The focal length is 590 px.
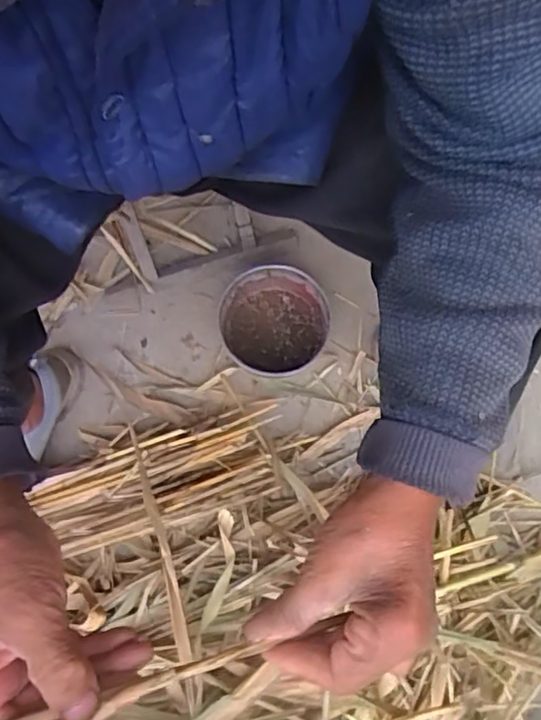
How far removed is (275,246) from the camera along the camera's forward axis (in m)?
0.917

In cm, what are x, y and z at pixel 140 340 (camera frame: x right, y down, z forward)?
(-19.8, -2.9, 89.9)

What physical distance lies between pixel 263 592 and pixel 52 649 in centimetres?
49.9

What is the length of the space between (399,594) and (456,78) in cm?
26.5

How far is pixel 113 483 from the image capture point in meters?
0.786

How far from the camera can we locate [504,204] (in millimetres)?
328

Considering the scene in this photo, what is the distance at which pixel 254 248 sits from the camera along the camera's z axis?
902 mm

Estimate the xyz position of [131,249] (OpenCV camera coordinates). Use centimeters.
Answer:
(-20.6, -16.4, 87.8)

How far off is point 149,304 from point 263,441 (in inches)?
11.04

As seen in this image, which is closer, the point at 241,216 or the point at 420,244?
the point at 420,244

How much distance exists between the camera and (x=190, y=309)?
91.8cm

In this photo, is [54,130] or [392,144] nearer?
[54,130]

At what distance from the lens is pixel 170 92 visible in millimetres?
307

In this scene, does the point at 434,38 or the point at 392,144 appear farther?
the point at 392,144

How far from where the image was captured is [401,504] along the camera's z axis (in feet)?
1.031

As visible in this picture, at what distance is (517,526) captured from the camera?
0.844m

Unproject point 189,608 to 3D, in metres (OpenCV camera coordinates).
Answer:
(-0.103, 0.318, 0.750)

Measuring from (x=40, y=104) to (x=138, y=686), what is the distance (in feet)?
0.959

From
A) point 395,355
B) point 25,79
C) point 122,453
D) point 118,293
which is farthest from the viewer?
point 118,293

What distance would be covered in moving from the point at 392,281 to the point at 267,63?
0.149m

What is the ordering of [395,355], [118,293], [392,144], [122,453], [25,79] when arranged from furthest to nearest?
[118,293] > [122,453] > [392,144] > [395,355] > [25,79]

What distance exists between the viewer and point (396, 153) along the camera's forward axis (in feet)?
1.328

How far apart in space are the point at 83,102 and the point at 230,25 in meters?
0.089
